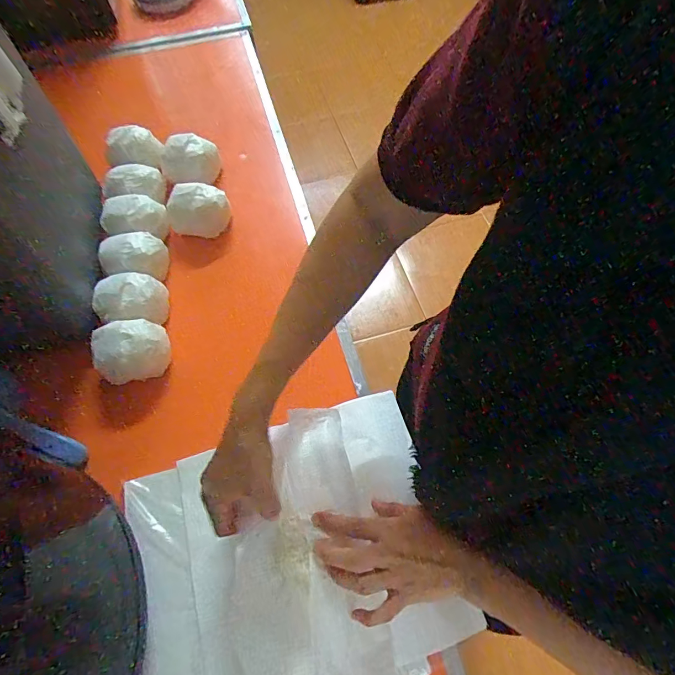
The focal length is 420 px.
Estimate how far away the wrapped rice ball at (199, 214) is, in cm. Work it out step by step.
Edges: (166, 210), (231, 210)
Real size: about 9.6 cm
Size in pixels = 231 - 166 = 65 px
Depth = focal length * real size / size in pixels = 420 * 9.6 / 65 = 62.0 cm
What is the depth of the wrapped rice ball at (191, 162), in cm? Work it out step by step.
Edges: (161, 159), (221, 159)
Real size: about 9.6 cm
Size in pixels = 221 - 161 = 60 px
Depth = focal length * real size / size in pixels = 420 * 9.6 / 60 = 67.2 cm
